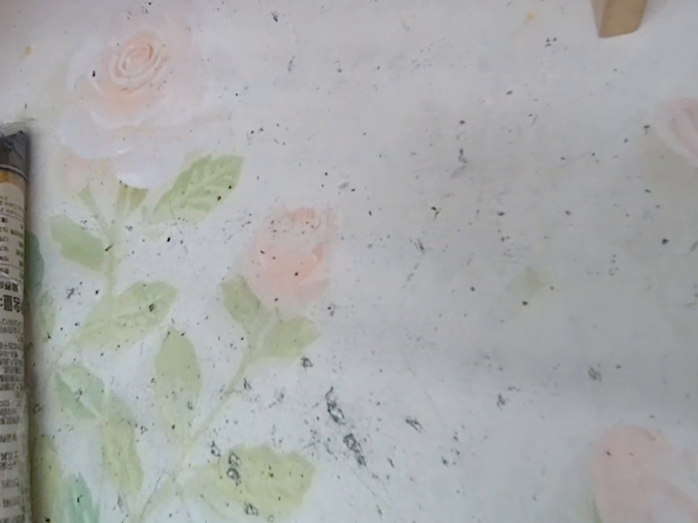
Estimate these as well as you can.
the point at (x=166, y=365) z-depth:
0.29m.
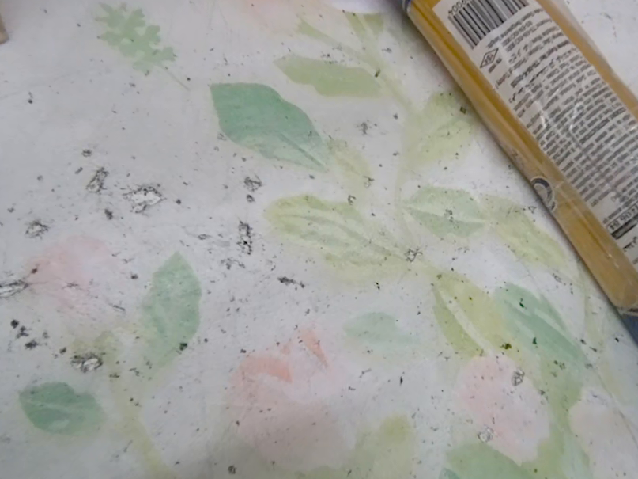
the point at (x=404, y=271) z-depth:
0.21m.
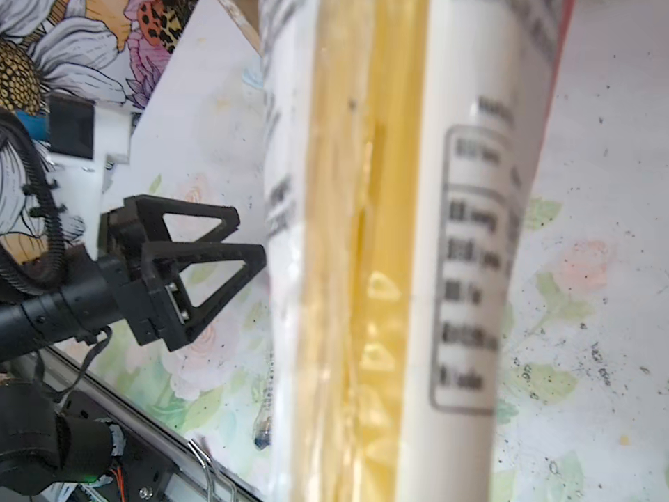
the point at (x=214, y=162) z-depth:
0.63m.
